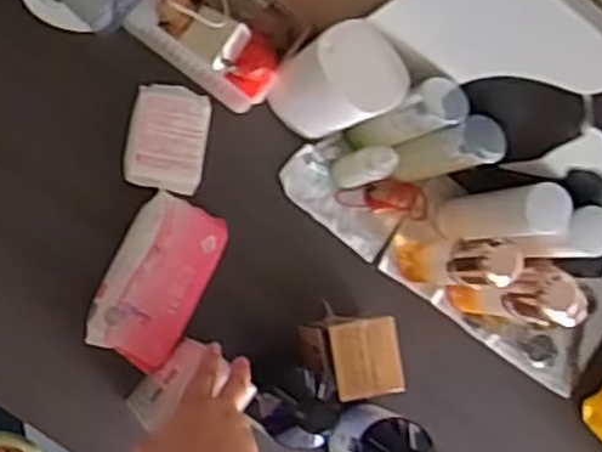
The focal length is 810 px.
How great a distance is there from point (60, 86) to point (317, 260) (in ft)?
1.067

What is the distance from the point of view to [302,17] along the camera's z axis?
82.2 centimetres

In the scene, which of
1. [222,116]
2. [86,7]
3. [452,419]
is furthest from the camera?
[452,419]

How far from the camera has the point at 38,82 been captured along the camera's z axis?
0.807 meters

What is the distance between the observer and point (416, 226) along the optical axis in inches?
36.00

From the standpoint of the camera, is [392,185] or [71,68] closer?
[71,68]

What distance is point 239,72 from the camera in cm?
79.6

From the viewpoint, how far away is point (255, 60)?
0.823 m

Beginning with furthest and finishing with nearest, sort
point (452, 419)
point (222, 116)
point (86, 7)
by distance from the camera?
point (452, 419)
point (222, 116)
point (86, 7)

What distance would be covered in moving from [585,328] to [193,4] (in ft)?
1.876

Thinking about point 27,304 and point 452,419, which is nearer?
point 27,304

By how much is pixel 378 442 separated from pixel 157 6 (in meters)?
0.469

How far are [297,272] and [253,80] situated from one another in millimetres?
210

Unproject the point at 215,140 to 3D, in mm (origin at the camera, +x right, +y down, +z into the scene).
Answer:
(-91, -88, 845)

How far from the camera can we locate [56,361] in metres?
0.798

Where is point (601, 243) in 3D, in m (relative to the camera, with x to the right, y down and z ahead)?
(0.270, 0.019, 0.819)

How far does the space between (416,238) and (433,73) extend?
222 mm

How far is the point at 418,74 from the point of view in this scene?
74.4 centimetres

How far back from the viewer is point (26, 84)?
80.4 centimetres

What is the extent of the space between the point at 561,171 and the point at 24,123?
510 millimetres

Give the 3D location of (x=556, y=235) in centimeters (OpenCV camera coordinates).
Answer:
(22.2, 1.1, 78.6)

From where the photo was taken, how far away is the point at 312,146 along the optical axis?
875 millimetres

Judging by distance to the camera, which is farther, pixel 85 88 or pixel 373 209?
pixel 373 209
